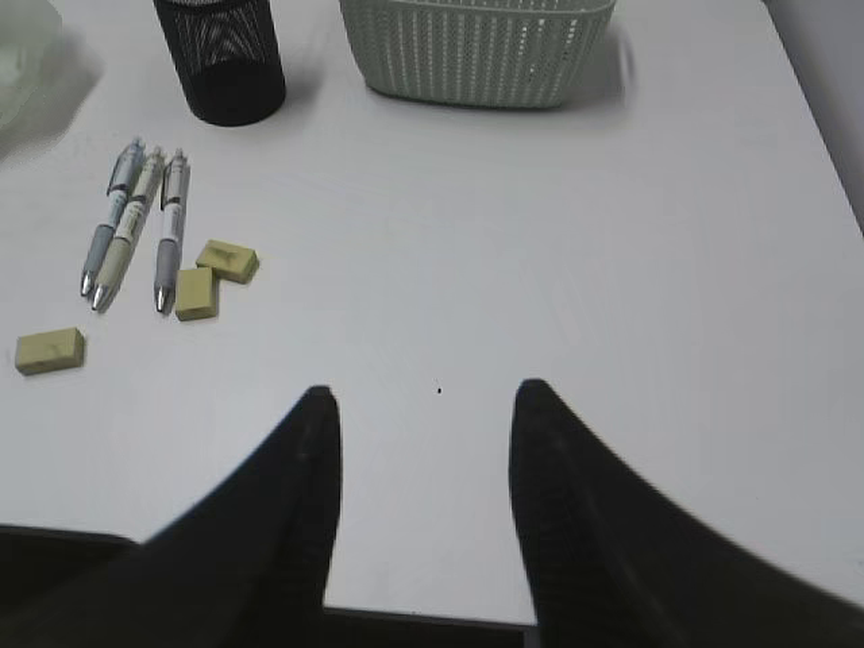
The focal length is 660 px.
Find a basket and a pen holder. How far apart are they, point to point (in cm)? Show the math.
Basket: at (469, 53), depth ≈ 45.2 cm
Pen holder: at (223, 47), depth ≈ 44.3 cm
Offset across the image ≈ 16.4 cm
Depth offset = 45.2 - 44.3 = 0.9 cm
Total distance = √(offset across the image² + depth offset²) = √(16.4² + 0.9²) = 16.4 cm
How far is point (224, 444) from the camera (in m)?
0.336
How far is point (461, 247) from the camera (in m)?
0.414
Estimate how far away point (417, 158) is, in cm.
46.4
